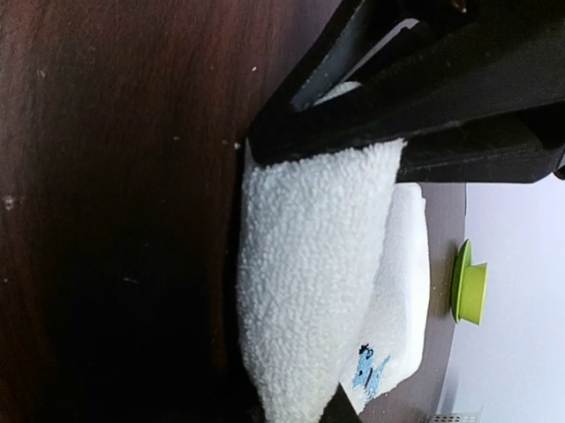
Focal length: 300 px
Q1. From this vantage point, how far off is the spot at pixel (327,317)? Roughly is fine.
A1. 6 cm

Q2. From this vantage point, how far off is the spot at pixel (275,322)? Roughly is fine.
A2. 7 cm

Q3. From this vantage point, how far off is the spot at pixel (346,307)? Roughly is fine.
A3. 6 cm

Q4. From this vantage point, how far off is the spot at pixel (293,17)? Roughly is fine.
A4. 11 cm

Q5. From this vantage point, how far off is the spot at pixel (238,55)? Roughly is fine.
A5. 9 cm

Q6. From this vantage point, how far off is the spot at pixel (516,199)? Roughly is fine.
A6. 47 cm

